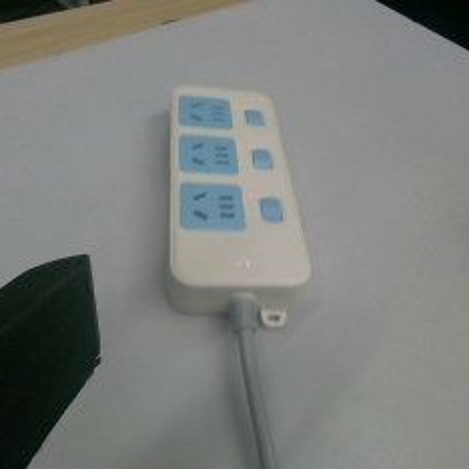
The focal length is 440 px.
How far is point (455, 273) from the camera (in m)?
0.284
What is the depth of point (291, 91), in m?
0.377
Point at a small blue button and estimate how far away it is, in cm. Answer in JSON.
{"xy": [269, 203], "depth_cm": 24.8}
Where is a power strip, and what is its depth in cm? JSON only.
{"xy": [237, 255], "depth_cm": 22.1}
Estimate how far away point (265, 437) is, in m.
0.191
